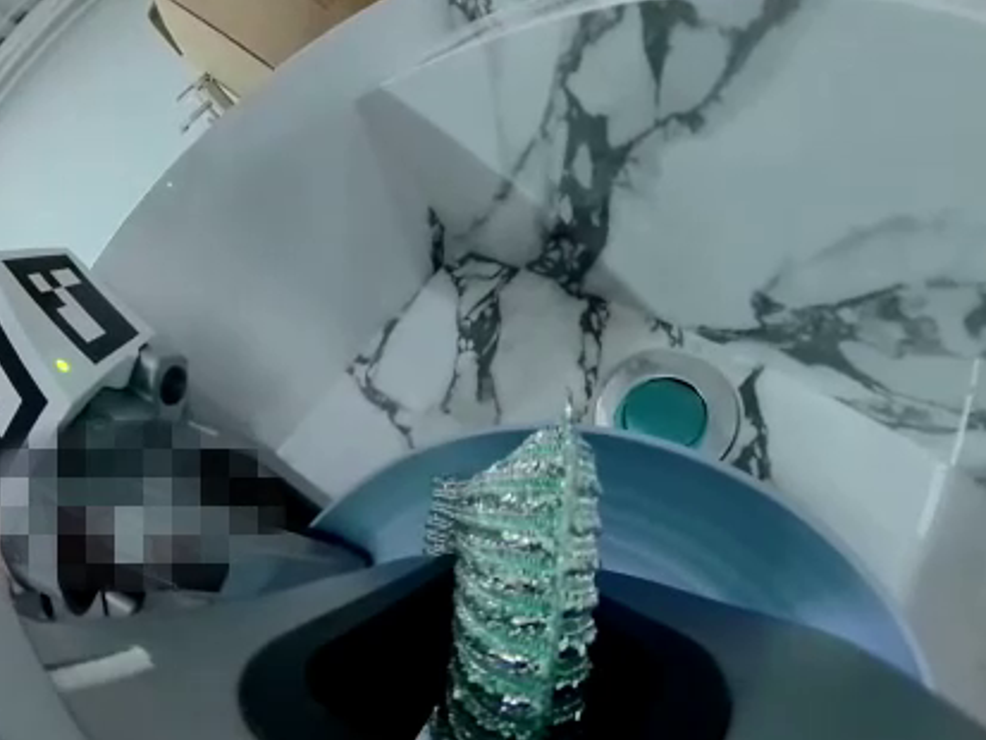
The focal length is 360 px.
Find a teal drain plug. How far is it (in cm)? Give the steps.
Pixel: (672, 411)
Edge pixels: (627, 397), (705, 419)
Apparent size = sqrt((705 - 627)**2 + (419 - 397)**2) = 81 px
Real size ~ 3.4 cm
Depth = focal length * real size / apparent size = 360 * 3.4 / 81 = 15.1 cm
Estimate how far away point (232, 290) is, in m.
0.180
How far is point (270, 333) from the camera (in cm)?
20.6
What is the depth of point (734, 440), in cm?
12.4
